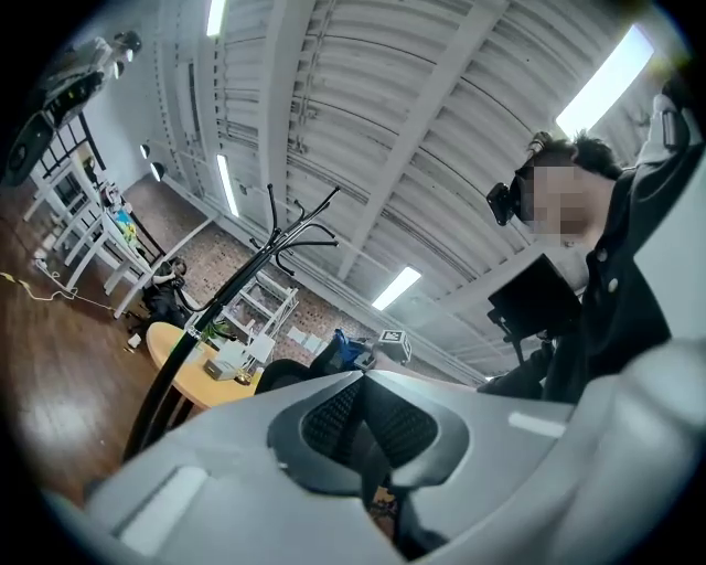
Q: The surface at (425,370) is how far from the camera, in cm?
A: 326.9 centimeters.
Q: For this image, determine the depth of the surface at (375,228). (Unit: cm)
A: 221.7 centimeters.
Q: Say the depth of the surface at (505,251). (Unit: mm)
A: 1470 millimeters.
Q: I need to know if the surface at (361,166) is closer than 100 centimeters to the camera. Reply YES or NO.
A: NO.
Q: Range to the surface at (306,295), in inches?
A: 125.6 inches.
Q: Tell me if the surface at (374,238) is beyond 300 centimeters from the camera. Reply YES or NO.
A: NO.
